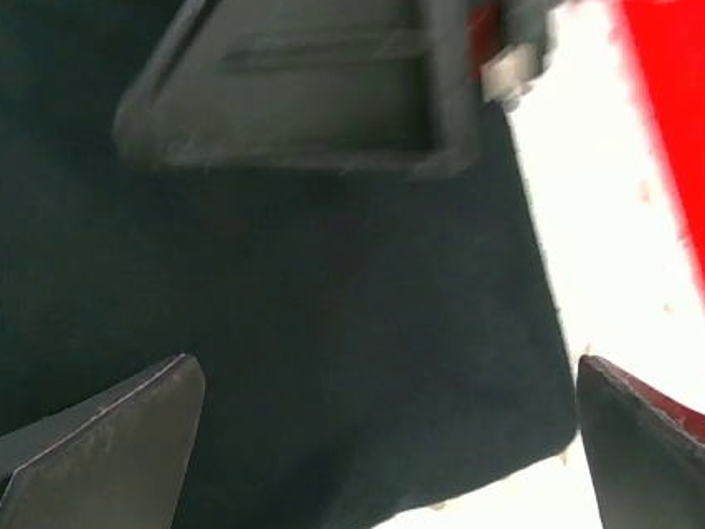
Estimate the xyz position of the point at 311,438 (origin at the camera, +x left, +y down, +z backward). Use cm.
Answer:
(1.4, 6.1, -22.7)

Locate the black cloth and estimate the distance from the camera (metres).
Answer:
(248,309), 0.221 metres

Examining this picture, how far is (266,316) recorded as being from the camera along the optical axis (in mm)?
224

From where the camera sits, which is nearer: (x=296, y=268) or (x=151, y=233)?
(x=151, y=233)

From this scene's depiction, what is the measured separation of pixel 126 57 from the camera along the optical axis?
0.213 meters

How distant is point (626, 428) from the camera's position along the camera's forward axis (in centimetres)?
10.9

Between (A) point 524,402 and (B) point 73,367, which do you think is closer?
(B) point 73,367

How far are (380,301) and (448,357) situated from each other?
3.9cm

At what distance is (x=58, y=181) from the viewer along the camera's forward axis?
7.83 inches

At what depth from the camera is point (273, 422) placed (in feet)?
0.724

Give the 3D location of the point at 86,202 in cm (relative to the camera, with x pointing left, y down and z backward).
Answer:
(7.9, -1.9, -20.1)

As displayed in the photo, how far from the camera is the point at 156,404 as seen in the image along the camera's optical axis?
126 millimetres

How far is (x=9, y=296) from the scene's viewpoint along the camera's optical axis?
0.624 ft

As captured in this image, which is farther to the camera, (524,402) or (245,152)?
(524,402)

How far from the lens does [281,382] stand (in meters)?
0.224

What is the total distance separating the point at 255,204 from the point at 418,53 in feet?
0.378

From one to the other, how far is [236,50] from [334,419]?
0.141 meters

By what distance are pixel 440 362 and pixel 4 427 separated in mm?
149
